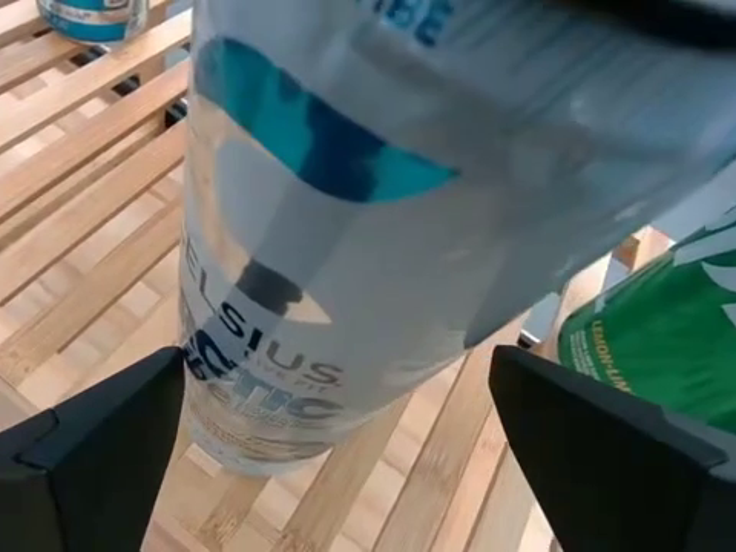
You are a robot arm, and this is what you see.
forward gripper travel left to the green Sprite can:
3.8 cm
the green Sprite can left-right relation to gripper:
Right
